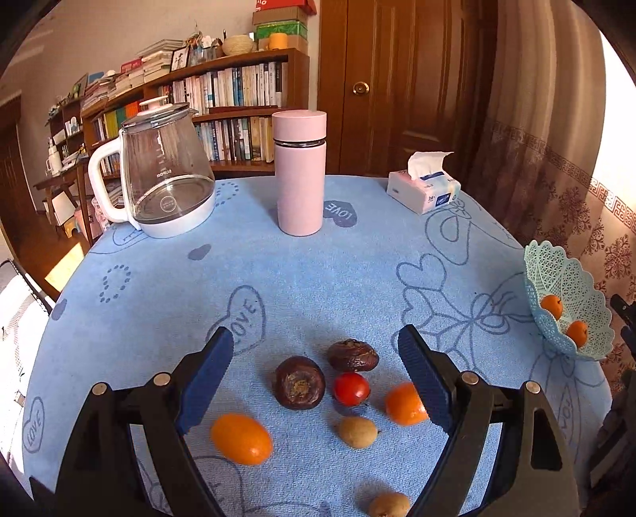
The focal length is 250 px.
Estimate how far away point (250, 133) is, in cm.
97.6
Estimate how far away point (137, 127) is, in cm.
22.1
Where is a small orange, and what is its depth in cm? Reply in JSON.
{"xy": [239, 437], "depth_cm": 12.0}
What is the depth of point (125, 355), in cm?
17.4
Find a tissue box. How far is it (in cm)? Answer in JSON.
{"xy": [433, 191], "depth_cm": 36.9}
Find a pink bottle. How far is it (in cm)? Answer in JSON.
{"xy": [299, 130], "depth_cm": 23.6}
